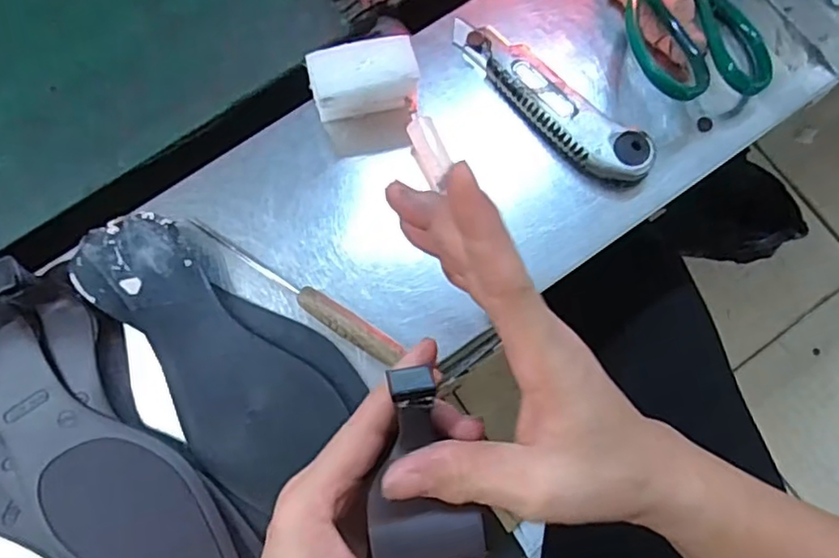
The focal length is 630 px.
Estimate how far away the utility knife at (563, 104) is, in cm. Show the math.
Edge pixels: (452, 34), (647, 175)
Physical size parallel to the image plane ≈ 15.9 cm
Size in the image = √((647 - 452)² + (175 - 34)²) = 241 px
Depth = focal length × physical size / size in the image = 630 × 15.9 / 241 = 41.6 cm
